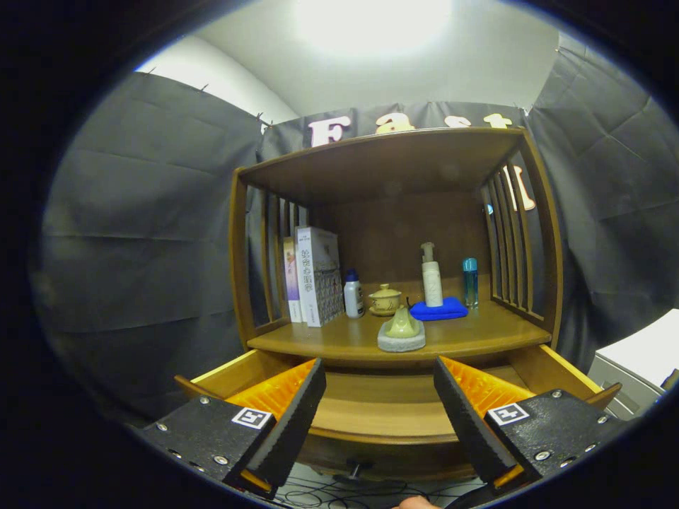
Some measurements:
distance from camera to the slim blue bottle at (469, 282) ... 487 millimetres
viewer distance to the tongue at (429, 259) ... not found
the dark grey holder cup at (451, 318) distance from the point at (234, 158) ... not found
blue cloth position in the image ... (438, 309)
